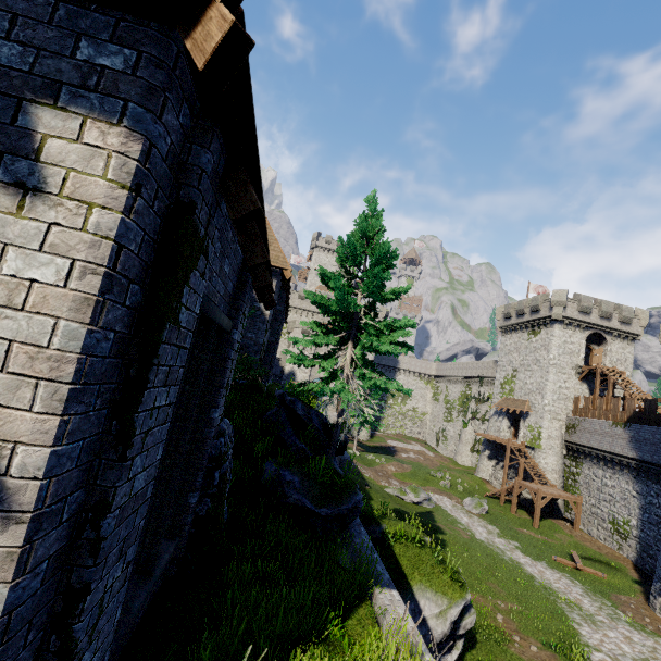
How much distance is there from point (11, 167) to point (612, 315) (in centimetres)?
4903

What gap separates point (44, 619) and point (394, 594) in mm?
6844

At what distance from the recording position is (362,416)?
1729 inches

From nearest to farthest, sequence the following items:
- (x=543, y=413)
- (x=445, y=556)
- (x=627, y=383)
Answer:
(x=445, y=556) < (x=627, y=383) < (x=543, y=413)

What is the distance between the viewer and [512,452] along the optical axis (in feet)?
134

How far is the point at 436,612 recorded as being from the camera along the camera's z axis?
10.4m

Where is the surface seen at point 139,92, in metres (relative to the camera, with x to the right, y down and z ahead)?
(-1.28, -1.59, 2.35)

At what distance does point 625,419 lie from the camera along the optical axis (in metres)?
29.1

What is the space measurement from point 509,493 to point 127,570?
40.1 m

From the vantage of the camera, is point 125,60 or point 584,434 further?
point 584,434

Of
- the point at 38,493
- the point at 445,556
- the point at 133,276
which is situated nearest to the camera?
the point at 38,493

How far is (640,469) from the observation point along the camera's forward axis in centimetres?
2637

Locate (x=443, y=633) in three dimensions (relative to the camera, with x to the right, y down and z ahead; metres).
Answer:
(3.29, 8.88, 10.11)

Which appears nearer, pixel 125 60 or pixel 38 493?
pixel 38 493

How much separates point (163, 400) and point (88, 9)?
293 cm

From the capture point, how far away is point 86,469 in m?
2.45

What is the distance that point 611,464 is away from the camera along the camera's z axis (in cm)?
2943

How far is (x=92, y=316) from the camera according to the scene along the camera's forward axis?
2.18m

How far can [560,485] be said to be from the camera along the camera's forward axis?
3457cm

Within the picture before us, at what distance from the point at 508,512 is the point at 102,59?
4029cm

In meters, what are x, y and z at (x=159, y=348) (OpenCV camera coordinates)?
(-1.38, 0.15, 2.79)

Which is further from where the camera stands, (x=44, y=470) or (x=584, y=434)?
(x=584, y=434)

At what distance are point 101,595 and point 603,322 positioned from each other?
156 feet
